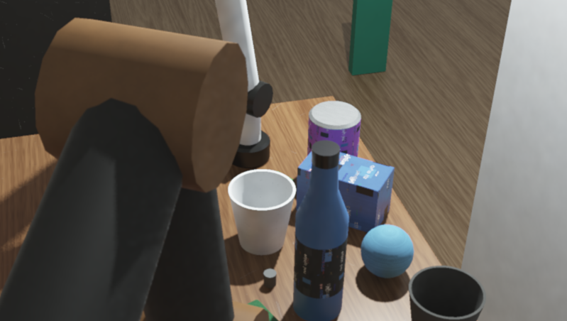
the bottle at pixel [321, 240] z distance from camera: 35.2 inches.
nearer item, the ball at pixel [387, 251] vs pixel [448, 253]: The ball at pixel [387, 251].
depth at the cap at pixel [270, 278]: 39.6 inches.
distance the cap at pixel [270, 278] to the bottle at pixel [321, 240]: 5.5 inches.
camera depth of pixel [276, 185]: 42.5 inches.
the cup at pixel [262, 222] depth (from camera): 40.3 inches.
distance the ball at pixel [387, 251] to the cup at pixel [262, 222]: 6.3 inches.
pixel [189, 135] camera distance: 19.2 inches.
